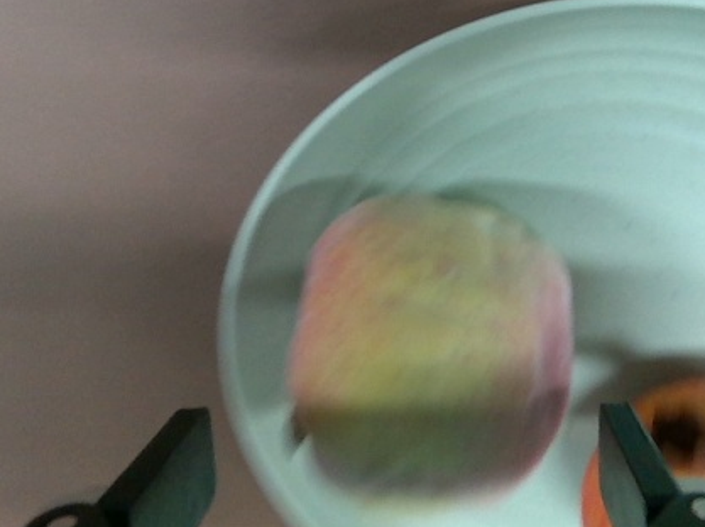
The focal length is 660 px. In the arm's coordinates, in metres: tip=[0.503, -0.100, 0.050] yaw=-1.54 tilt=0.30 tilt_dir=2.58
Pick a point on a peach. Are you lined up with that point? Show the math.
Peach: pixel (433, 343)
Spot straight below the gripper: (407, 419)
Error right in the picture ≈ 0.009 m
Error up in the picture ≈ 0.028 m
Picture right, in the arm's axes = (cos(yaw), sin(yaw)) = (cos(-1.54), sin(-1.54)) = (0.031, -1.000)
Picture up, in the arm's axes = (-sin(yaw), cos(yaw)) = (1.000, 0.031)
Move = error right × picture right + error up × picture up = 0.009 × (0.031, -1.000) + 0.028 × (1.000, 0.031) = (0.028, -0.008) m
New position = tip + move = (0.503, -0.100) + (0.028, -0.008) = (0.531, -0.108) m
Length of the move = √(0.028² + (-0.008)²) = 0.029 m
Lined up (within 0.02 m)? 0.029 ≥ 0.02, so no
